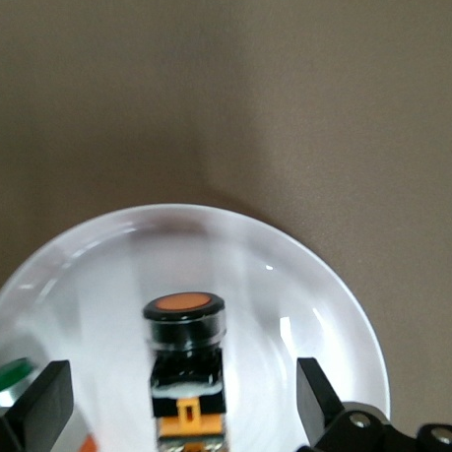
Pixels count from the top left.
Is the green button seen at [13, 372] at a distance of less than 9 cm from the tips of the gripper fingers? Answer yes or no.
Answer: Yes.
